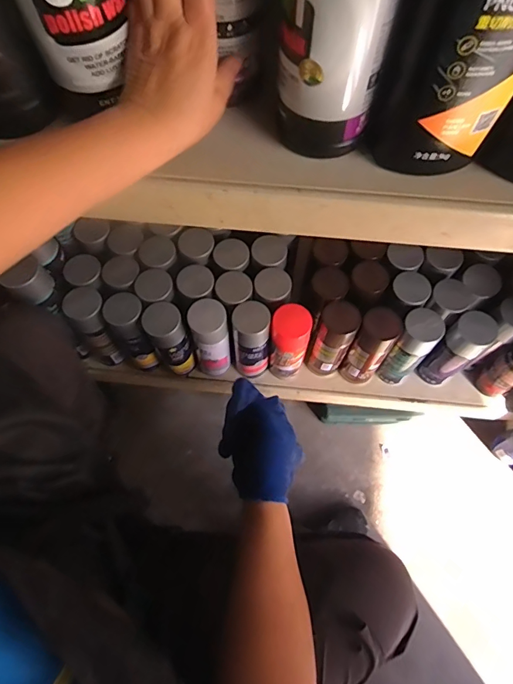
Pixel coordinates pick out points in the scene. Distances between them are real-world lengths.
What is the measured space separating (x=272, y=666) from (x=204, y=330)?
0.443 meters

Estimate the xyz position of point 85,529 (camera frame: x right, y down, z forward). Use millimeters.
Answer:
(-188, 207, 474)

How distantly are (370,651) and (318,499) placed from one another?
487 mm

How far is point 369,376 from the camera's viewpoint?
809 mm

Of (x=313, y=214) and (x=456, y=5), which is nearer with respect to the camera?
(x=456, y=5)

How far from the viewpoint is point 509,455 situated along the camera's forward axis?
2.891 feet

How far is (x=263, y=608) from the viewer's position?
0.401 metres

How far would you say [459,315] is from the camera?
694 mm

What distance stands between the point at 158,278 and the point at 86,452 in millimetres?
295

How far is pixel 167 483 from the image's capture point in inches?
36.55

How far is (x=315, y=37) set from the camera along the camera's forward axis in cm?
28.0

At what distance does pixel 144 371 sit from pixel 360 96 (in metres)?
0.660

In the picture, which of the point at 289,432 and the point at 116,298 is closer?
the point at 289,432

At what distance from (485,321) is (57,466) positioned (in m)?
0.648

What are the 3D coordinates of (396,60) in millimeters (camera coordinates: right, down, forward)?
(96, -195, 296)

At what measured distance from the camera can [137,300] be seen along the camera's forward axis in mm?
701

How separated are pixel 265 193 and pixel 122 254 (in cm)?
46.3

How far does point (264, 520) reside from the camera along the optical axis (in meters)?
0.439

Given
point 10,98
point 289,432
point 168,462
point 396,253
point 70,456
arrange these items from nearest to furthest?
point 10,98 → point 289,432 → point 70,456 → point 396,253 → point 168,462

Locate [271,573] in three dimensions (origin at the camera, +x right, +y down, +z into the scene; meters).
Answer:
(0.014, 0.221, 0.414)

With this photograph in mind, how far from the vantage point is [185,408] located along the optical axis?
0.971 metres

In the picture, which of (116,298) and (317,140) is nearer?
(317,140)

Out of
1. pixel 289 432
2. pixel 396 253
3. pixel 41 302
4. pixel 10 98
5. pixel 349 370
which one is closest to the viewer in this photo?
pixel 10 98
